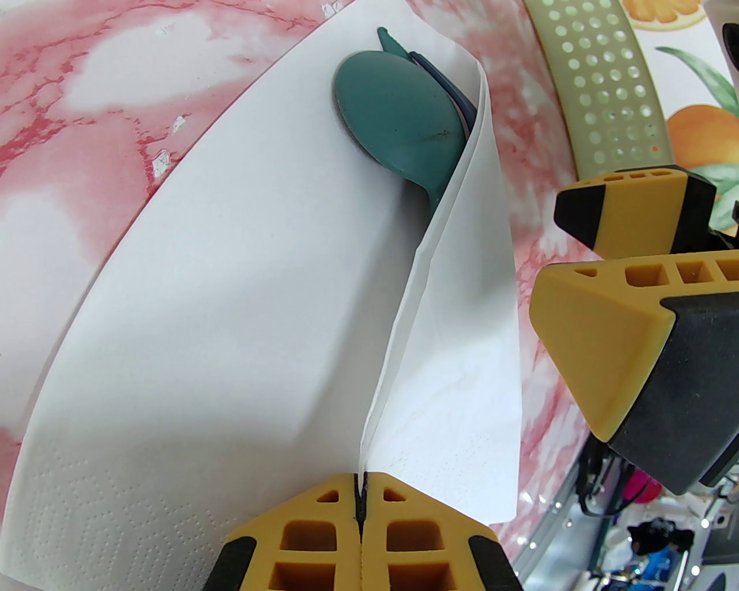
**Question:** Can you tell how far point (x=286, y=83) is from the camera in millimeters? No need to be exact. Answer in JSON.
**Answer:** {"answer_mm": 80}

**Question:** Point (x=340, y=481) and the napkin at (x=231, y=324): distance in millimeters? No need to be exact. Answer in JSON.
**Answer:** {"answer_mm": 44}

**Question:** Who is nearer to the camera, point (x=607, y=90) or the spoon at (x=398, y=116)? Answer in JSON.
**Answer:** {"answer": "spoon at (x=398, y=116)"}

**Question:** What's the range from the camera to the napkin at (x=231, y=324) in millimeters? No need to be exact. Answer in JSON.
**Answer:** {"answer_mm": 73}

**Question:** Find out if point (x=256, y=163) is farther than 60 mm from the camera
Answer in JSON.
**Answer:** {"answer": true}

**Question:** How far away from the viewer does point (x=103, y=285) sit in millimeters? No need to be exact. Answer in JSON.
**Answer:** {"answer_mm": 56}

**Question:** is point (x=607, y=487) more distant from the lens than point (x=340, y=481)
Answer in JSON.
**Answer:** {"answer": true}

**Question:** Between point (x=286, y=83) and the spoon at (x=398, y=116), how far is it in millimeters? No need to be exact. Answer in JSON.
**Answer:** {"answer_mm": 30}

